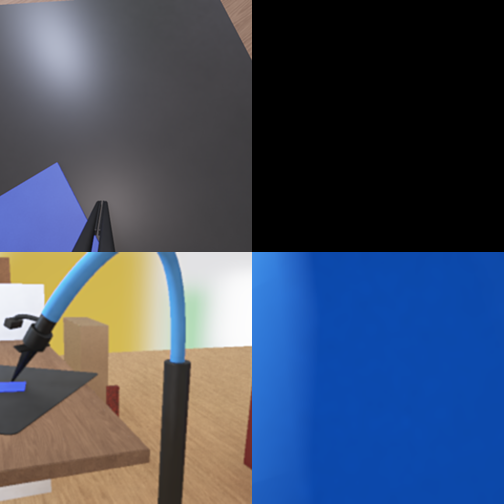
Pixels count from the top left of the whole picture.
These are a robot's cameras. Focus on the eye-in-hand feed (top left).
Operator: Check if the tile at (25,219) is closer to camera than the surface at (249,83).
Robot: yes
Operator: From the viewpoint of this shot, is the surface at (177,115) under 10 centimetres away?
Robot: no
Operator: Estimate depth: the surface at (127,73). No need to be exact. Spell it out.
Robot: eighteen centimetres
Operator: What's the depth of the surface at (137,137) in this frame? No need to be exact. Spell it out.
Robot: sixteen centimetres
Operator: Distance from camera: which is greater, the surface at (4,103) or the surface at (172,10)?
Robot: the surface at (172,10)
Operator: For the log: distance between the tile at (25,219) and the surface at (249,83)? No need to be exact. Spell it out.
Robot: twenty-three centimetres
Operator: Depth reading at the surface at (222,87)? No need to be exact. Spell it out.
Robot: eighteen centimetres
